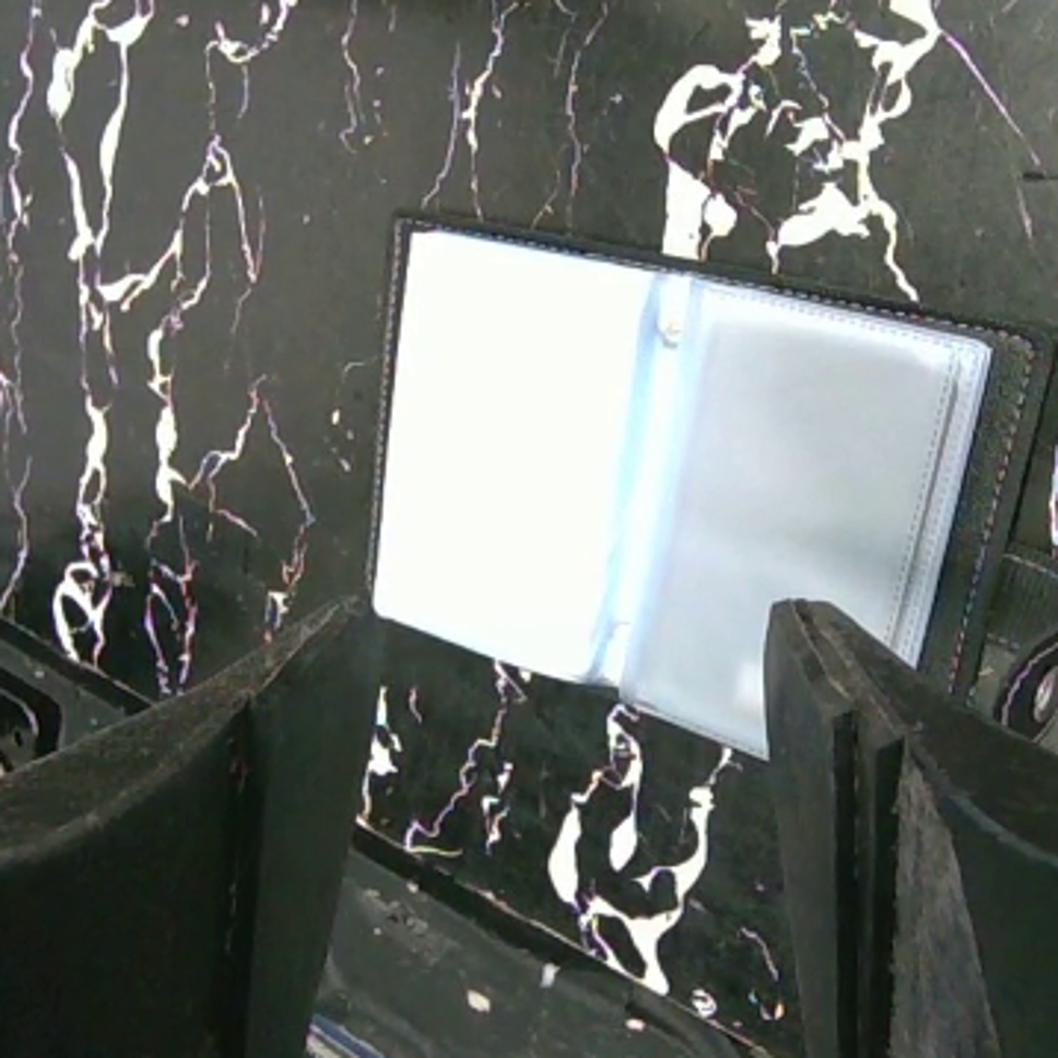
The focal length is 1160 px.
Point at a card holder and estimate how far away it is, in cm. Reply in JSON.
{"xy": [640, 449], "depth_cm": 25.7}
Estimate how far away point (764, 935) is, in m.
0.267
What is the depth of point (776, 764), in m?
0.139
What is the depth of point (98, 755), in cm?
9.0
